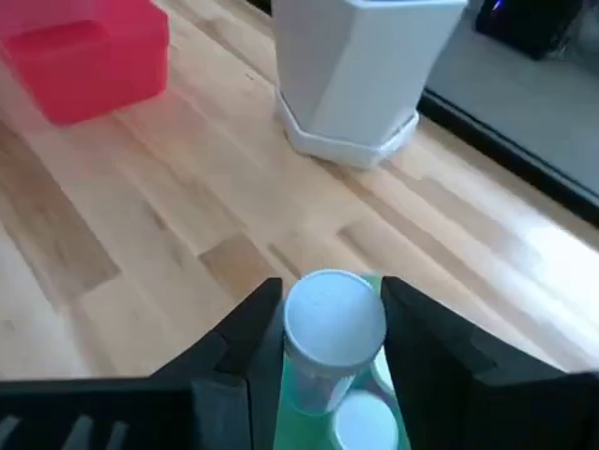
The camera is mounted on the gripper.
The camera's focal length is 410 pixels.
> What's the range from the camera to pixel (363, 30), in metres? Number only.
0.25
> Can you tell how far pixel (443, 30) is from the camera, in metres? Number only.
0.26
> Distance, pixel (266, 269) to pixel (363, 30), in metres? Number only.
0.16
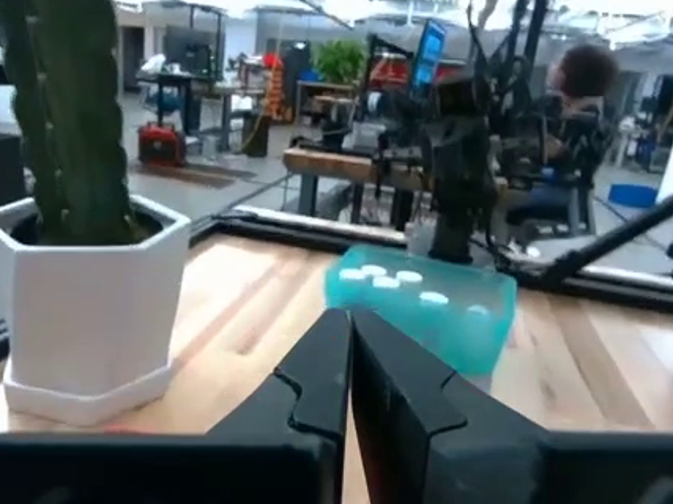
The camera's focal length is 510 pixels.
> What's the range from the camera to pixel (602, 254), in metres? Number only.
0.71
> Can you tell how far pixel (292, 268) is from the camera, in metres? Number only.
0.71
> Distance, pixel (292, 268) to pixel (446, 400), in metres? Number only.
0.65
